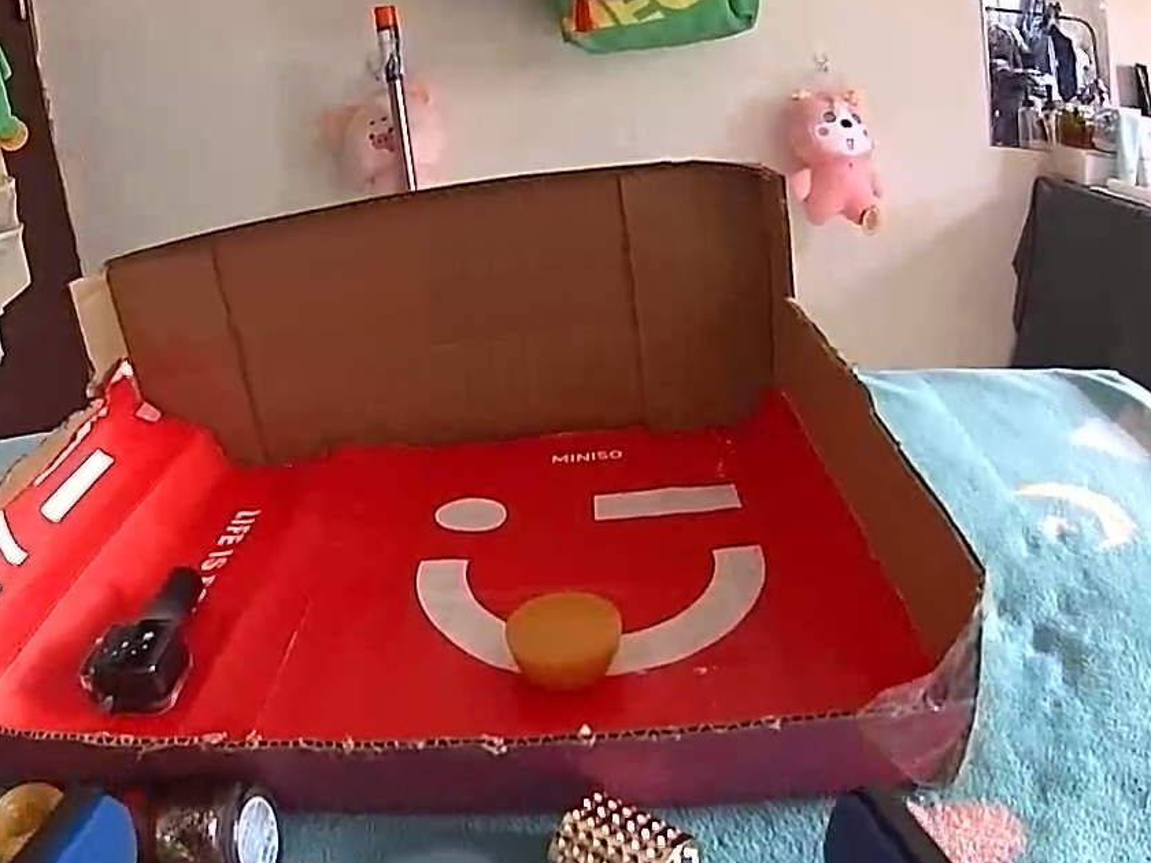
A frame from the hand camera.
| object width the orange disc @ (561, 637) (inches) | 1.4 |
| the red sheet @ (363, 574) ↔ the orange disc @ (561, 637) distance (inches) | 4.2 |
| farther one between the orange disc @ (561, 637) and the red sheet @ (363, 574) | red sheet |
